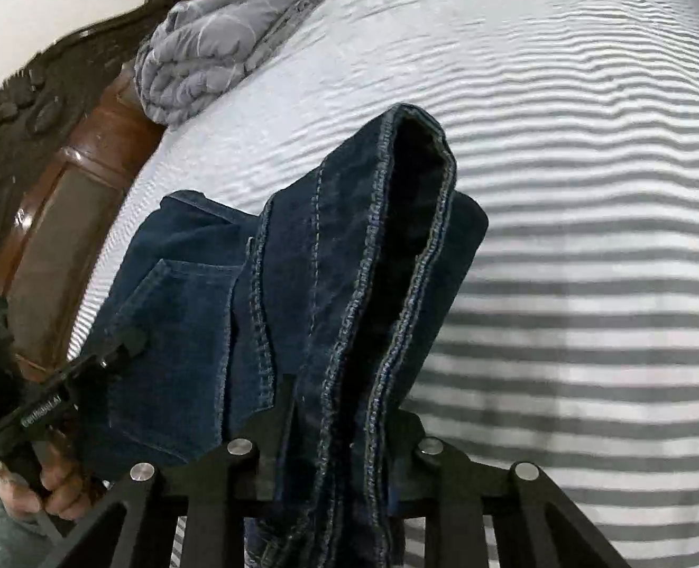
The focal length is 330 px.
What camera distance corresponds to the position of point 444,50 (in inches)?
11.88

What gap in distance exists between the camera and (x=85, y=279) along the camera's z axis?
0.819 m

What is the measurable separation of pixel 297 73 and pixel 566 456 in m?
0.644

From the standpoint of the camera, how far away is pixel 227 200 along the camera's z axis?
1.322ft

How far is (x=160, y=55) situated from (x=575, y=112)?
103.3 centimetres

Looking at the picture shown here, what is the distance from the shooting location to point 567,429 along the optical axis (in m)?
0.122

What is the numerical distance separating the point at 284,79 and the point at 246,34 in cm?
35.8

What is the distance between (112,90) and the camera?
2.921ft

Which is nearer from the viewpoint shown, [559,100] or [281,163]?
[559,100]

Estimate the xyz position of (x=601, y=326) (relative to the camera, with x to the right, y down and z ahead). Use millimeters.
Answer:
(131, 20, 131)

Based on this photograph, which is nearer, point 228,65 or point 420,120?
point 420,120

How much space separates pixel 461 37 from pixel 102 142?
1220mm

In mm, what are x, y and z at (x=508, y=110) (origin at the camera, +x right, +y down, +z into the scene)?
(132, -143, 219)

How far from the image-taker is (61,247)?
76.2 centimetres

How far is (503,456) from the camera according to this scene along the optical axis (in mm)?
134

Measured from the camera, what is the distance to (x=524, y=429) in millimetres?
134

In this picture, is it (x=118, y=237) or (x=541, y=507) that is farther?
(x=118, y=237)
